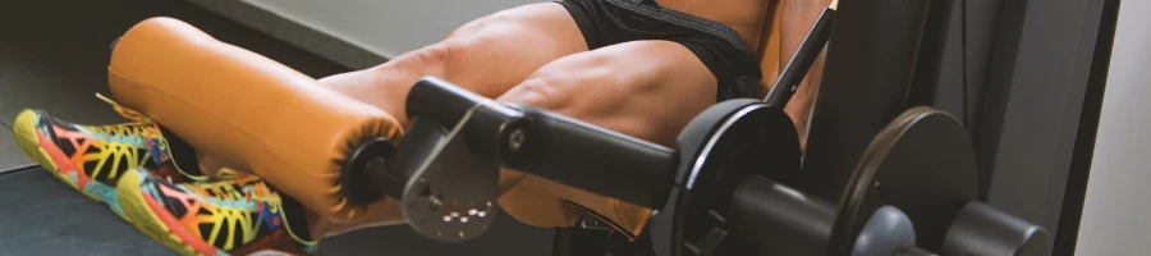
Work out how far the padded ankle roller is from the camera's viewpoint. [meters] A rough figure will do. 2.0
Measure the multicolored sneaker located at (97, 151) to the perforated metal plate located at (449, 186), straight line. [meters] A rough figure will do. 0.6
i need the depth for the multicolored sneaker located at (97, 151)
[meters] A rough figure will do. 2.1
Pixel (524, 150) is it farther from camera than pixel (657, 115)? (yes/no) No
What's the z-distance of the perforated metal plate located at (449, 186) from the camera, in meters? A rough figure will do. 1.8
